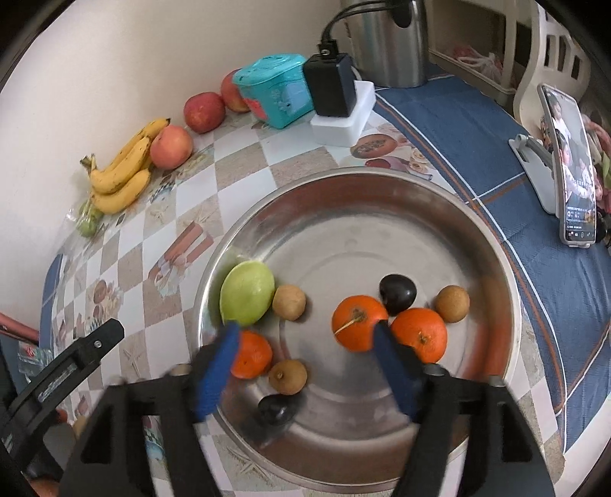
nearer to lens (point <267, 169> / point <297, 210>):
Point <297, 210>
est. distance point <181, 256> to point <193, 161>:
16 centimeters
viewer distance to point <307, 435>:
14 centimeters
